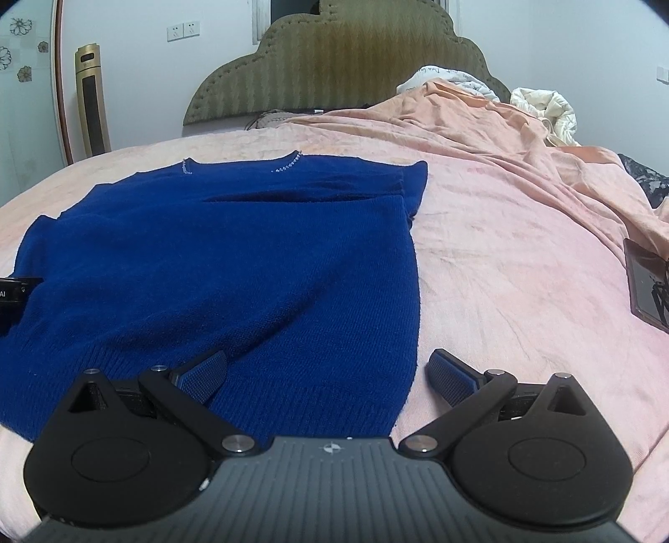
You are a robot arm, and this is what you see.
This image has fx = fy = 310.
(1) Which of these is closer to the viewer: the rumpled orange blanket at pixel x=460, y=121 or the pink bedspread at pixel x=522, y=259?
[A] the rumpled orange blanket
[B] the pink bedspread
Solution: [B]
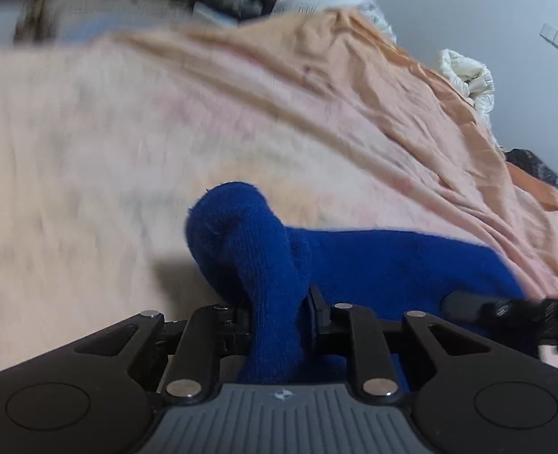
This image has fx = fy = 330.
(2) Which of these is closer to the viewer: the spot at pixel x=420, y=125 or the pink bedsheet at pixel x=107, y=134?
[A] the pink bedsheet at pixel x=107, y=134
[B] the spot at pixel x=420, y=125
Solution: [A]
